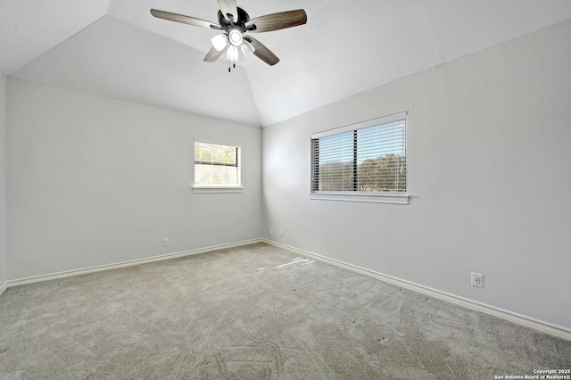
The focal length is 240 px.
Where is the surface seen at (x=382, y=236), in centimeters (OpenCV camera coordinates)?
(123, 60, 304)

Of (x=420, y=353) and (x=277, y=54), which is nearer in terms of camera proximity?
(x=420, y=353)

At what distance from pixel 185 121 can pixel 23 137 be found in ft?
6.42

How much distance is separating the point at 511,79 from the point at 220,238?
4.45m

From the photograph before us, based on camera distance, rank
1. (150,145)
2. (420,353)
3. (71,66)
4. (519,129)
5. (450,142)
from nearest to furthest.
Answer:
(420,353), (519,129), (450,142), (71,66), (150,145)

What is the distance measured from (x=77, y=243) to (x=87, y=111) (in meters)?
1.78

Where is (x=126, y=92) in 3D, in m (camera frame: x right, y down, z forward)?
(-2.28, -1.40, 3.42)

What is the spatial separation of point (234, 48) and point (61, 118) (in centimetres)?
255

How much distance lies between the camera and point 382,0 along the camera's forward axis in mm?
2297

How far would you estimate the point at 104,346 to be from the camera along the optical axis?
1.75 meters

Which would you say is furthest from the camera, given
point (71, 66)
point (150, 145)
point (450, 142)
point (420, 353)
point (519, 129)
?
point (150, 145)

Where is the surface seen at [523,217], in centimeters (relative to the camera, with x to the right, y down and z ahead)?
(204, 23, 205)

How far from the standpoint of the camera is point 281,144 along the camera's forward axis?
4613 millimetres

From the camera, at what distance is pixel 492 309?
220cm

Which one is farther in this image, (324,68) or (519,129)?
(324,68)

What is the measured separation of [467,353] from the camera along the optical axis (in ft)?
5.50

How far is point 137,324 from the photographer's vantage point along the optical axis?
6.71ft

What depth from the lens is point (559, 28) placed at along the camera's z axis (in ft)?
6.18

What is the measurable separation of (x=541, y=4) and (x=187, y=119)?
4.33 metres

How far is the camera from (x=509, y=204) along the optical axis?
6.95 ft

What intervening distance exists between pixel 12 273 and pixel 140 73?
114 inches

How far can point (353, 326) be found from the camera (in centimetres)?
202
